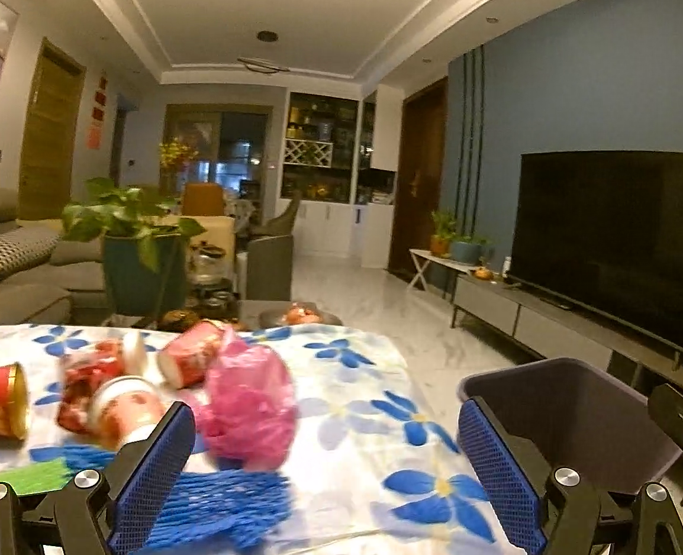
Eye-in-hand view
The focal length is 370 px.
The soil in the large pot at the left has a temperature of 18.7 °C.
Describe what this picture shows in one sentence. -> A gripper faces a flower-patterned tablecloth holding paper cups, a pink plastic bag and blue strands, with a living room containing a sofa, plants and a television behind it.
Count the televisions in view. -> One
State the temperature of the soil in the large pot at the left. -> The soil in the large pot is at 18.7 °C.
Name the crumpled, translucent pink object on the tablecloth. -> A plastic bag
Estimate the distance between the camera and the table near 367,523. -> 0.20 m
